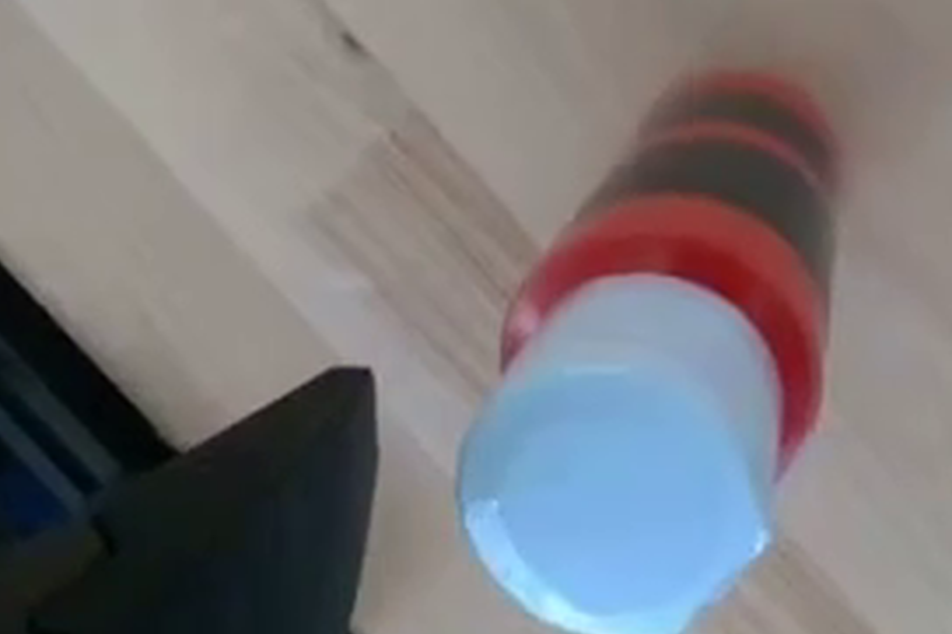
Q: Edge to edge, how wide is the white cap at 617,467?
A: Maybe 3.2 centimetres.
Q: Can you tell how far the white cap at 617,467 is from the camera?
A: It's 9.3 centimetres away.
